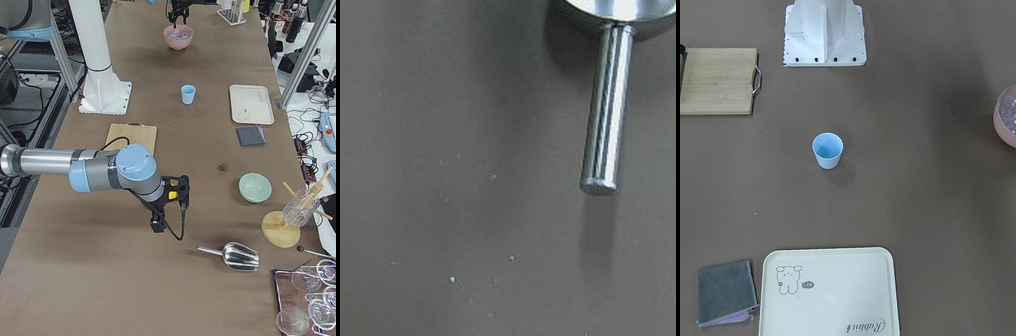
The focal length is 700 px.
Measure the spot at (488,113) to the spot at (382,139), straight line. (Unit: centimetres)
6.6 cm
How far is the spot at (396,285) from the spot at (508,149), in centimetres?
10.5 cm
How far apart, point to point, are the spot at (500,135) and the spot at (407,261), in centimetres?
9.5 cm
